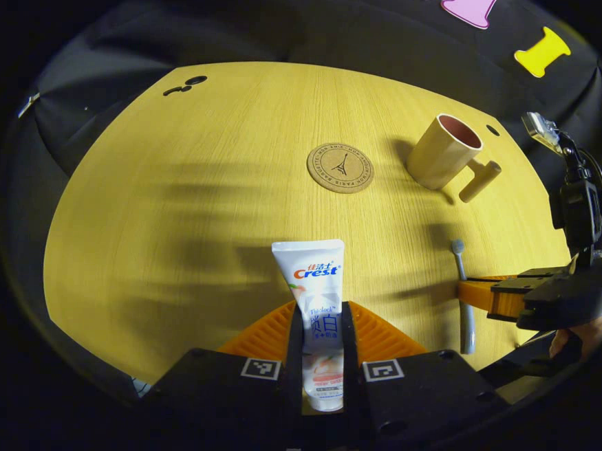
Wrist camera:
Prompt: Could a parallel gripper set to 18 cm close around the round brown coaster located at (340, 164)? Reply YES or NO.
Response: YES.

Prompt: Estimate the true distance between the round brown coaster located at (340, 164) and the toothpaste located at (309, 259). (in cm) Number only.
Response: 20.3

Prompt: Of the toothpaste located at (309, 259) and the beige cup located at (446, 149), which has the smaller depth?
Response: toothpaste

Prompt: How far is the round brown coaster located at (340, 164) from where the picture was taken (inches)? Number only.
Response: 11.1

